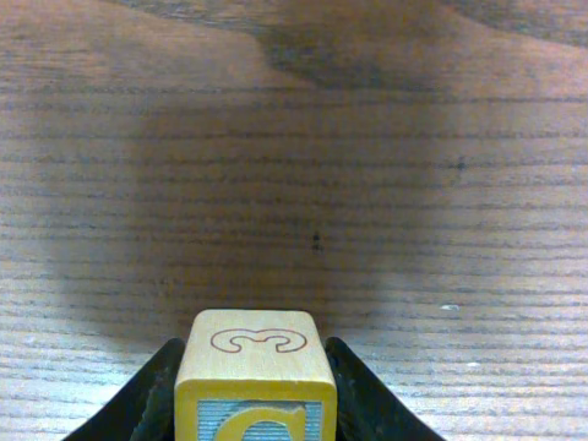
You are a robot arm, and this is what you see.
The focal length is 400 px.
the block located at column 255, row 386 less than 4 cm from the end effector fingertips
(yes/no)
yes
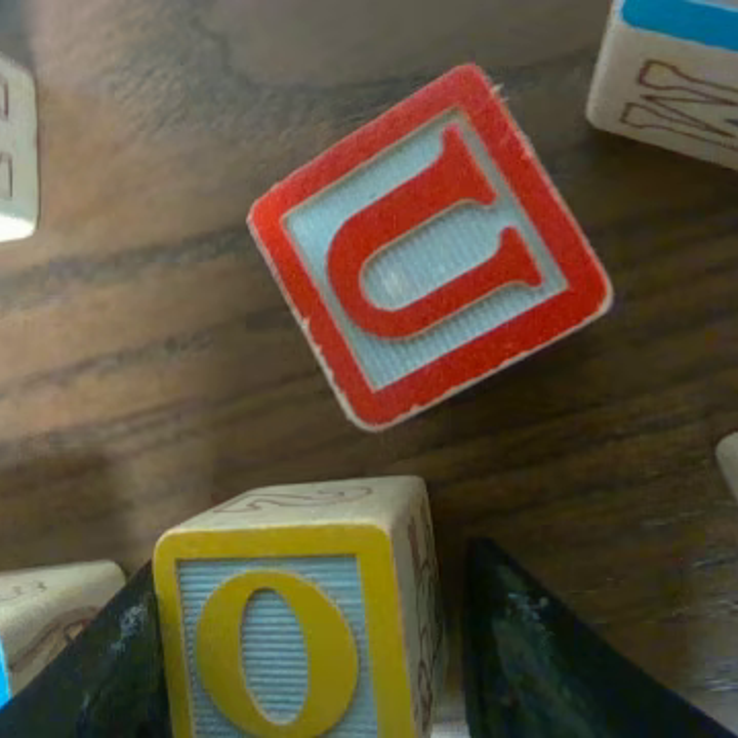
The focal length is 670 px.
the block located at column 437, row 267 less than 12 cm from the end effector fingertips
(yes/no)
yes
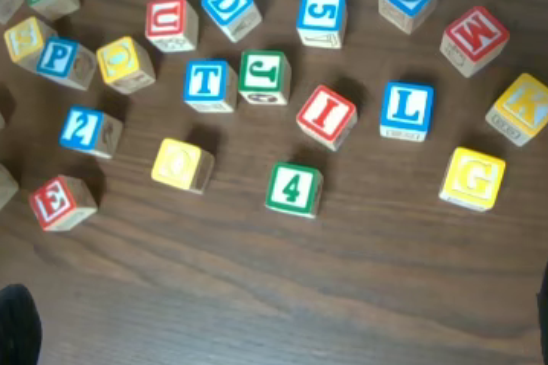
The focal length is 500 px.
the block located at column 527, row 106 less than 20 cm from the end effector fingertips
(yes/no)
no
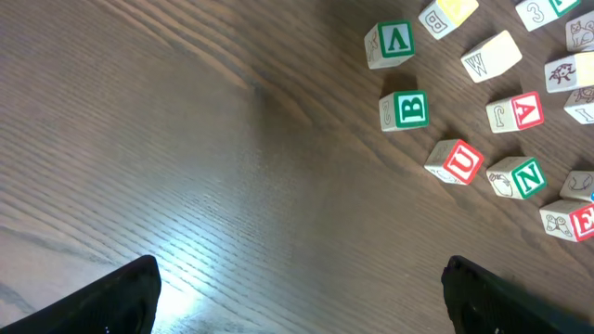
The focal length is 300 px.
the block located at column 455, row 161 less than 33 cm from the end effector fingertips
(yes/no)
yes
